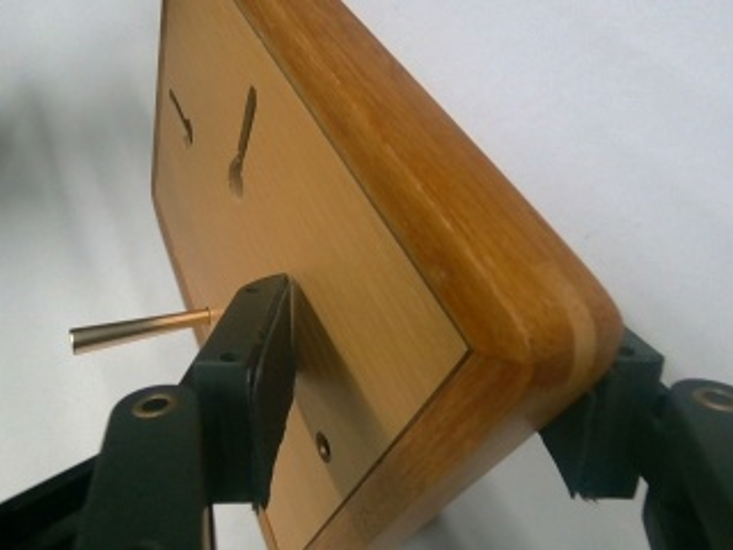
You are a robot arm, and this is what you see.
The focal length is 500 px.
* **sensor-to-thin brass pin at column 138, row 328 distance:** 6.2 inches
* **pixel column 509, row 512 camera range:** 5.6 inches
* **distance camera to pixel column 294, row 211:** 3.6 inches
* **sensor-to-pixel column 101, row 317 distance:** 8.4 inches
* **sensor-to-pixel column 390, row 450 distance:** 3.1 inches
